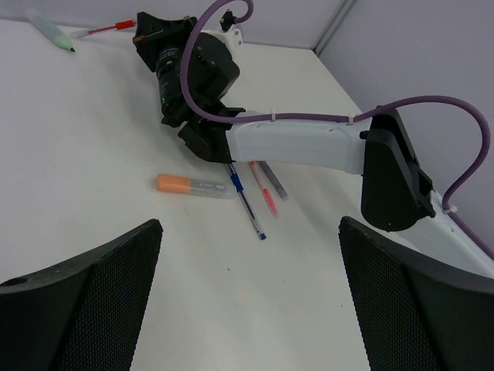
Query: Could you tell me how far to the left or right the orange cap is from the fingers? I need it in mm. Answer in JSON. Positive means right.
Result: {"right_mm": -113}
